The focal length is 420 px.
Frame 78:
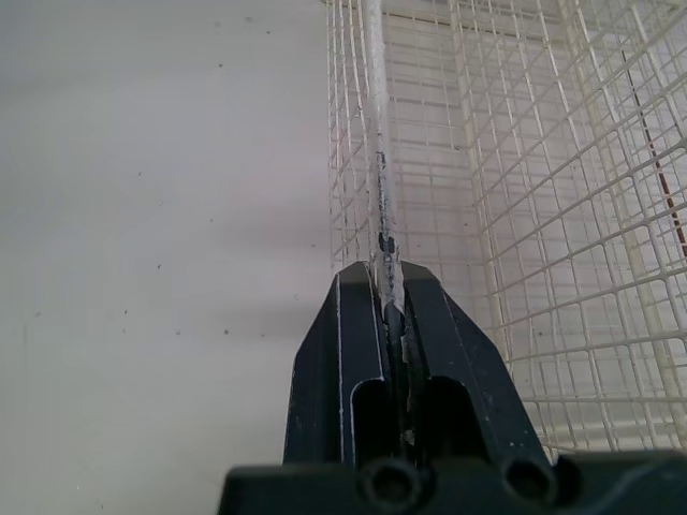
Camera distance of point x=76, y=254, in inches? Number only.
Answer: 6.6
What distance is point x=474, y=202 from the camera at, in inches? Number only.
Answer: 8.7
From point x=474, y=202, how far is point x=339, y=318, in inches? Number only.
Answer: 6.6
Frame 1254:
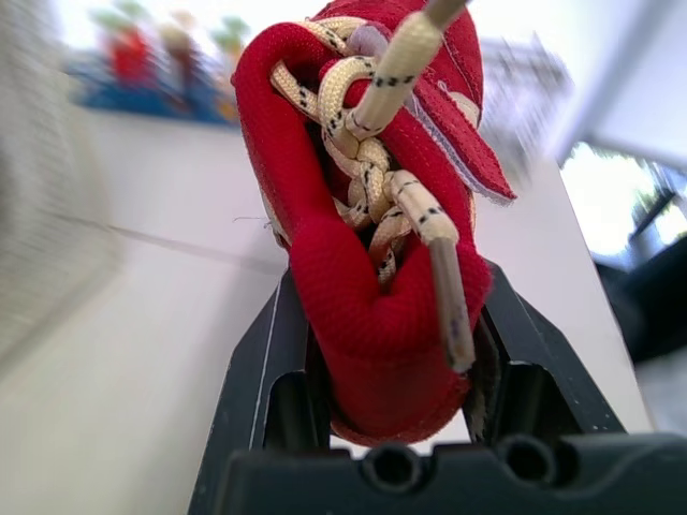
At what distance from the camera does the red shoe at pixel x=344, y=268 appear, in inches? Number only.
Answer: 2.4
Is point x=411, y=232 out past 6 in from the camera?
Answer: nope
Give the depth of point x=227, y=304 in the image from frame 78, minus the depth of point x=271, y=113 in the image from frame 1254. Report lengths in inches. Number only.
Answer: 4.0
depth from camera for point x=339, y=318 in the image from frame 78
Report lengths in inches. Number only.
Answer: 2.8
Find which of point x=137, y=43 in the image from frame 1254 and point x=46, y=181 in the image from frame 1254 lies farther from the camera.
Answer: point x=137, y=43 in the image from frame 1254
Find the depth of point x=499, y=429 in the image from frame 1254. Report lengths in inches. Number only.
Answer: 2.6
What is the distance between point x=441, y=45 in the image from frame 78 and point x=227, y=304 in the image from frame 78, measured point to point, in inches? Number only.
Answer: 7.7
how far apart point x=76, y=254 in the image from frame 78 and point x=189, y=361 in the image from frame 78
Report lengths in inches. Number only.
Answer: 2.5
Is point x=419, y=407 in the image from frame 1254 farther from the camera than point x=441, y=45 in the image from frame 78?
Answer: nope
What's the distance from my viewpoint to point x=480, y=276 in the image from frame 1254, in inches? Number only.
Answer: 2.4
